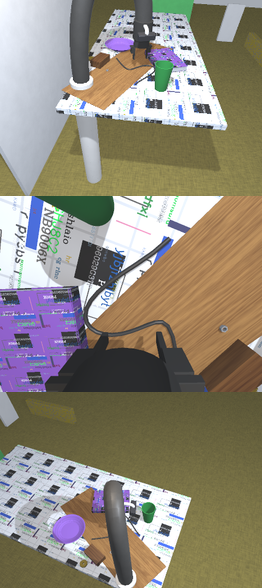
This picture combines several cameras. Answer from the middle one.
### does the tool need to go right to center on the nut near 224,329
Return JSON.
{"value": true}

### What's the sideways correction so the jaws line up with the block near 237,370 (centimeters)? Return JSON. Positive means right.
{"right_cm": 14.7}

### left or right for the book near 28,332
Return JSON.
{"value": "left"}

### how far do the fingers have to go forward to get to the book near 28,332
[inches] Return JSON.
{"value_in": 1.3}

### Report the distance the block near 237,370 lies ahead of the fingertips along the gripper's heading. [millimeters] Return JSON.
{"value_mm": 30}

